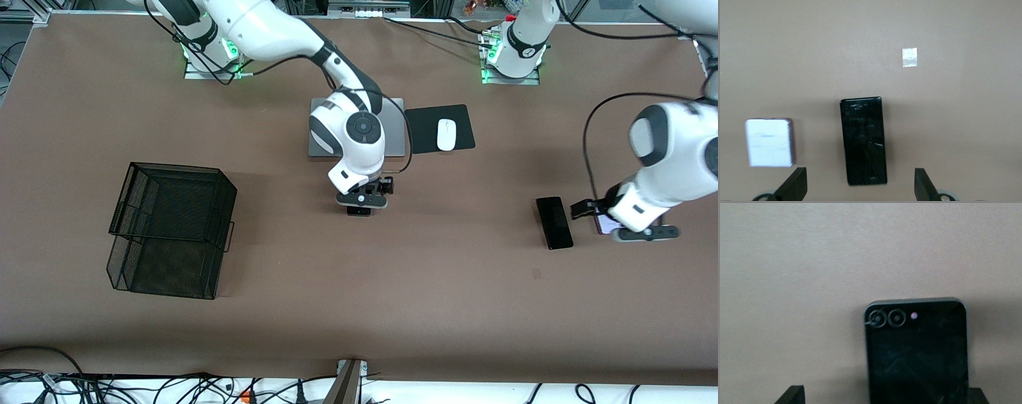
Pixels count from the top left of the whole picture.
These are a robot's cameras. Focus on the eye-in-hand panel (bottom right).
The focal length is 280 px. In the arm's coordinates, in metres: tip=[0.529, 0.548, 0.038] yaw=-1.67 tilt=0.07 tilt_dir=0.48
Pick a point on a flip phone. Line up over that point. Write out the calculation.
Flip phone: at (917, 355)
Spot straight below the gripper: (892, 374)
Gap right in the picture ≈ 0.018 m
Gap up in the picture ≈ 0.014 m
Picture right, in the arm's axes = (cos(yaw), sin(yaw)) = (cos(-1.67), sin(-1.67)) = (-0.099, -0.995)
Picture up, in the arm's axes = (-sin(yaw), cos(yaw)) = (0.995, -0.099)
Move = gap right * picture right + gap up * picture up = 0.018 * (-0.099, -0.995) + 0.014 * (0.995, -0.099) = (0.012, -0.019) m
Target = tip + move = (0.529, 0.548) + (0.012, -0.019) = (0.541, 0.529) m
Distance to move = sqrt(0.012^2 + (-0.019)^2) = 0.022 m
Lined up already (within 0.02 m)? 0.022 >= 0.02, so no
